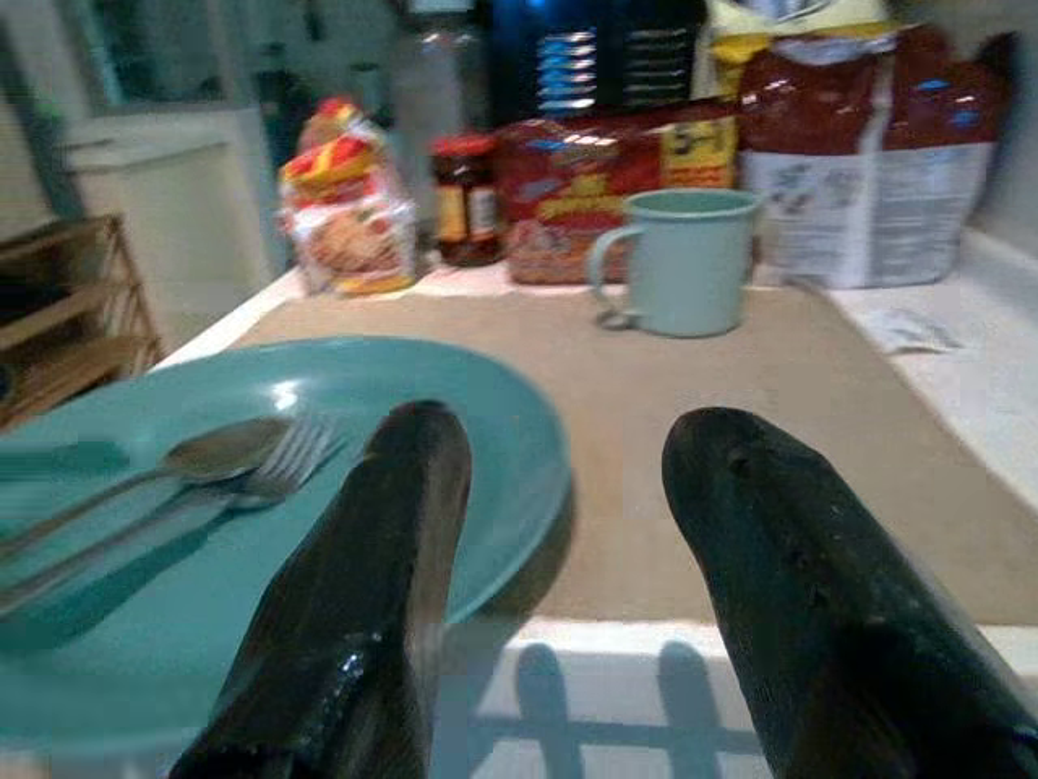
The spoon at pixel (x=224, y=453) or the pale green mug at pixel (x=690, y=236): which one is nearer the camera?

spoon

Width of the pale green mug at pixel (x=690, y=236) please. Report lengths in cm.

9.5

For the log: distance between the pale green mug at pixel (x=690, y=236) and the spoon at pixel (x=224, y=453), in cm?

27.0

